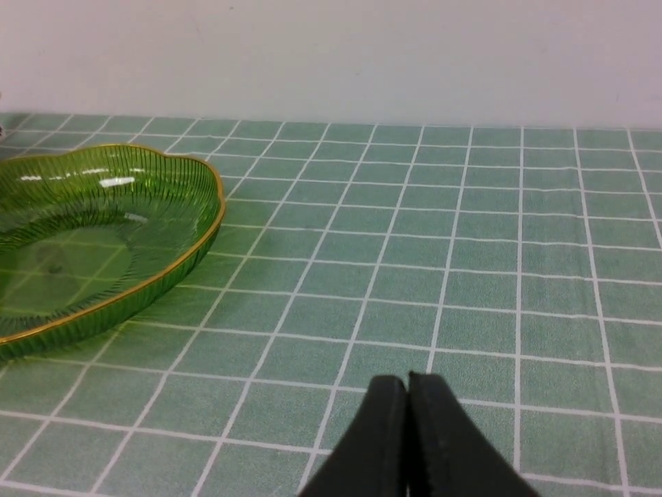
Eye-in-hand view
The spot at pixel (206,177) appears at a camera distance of 48.2 centimeters.
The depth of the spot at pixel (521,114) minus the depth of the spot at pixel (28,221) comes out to 8.1 centimeters.
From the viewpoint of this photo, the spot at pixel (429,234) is 44.8 centimeters away.
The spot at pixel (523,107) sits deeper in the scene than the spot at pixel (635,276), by 19.4 centimeters.
